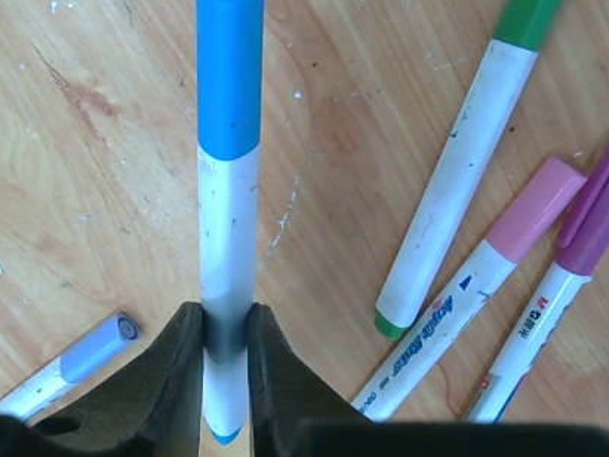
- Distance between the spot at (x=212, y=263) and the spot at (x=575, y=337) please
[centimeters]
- About 13.3 cm, straight-line.
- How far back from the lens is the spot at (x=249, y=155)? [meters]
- Around 0.112 m.
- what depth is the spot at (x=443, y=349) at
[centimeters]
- Estimated at 18.7 cm.
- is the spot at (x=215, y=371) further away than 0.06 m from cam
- Yes
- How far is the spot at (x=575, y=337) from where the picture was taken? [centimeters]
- Estimated at 19.7 cm.
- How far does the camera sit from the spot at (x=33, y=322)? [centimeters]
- Maybe 20.0 cm.
